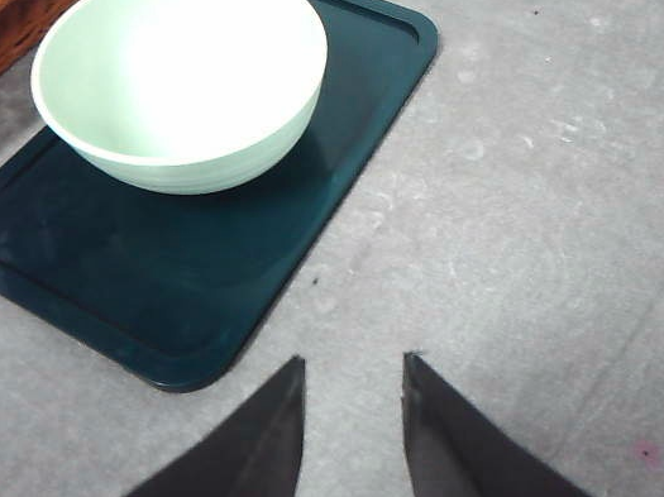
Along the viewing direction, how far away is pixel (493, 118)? 32.3 cm.
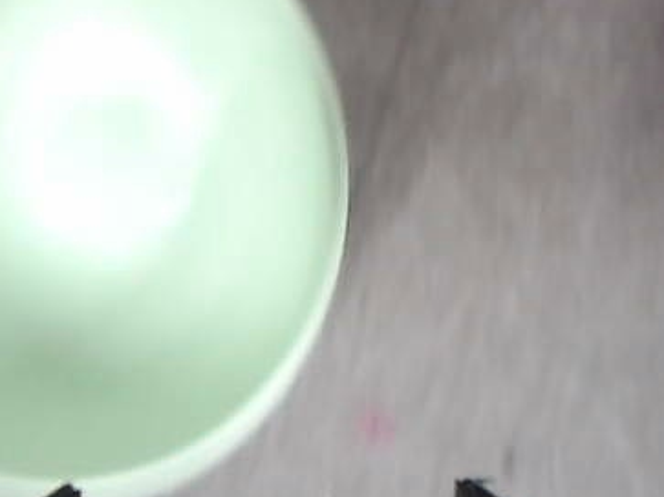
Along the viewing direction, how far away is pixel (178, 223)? 23.0 cm.
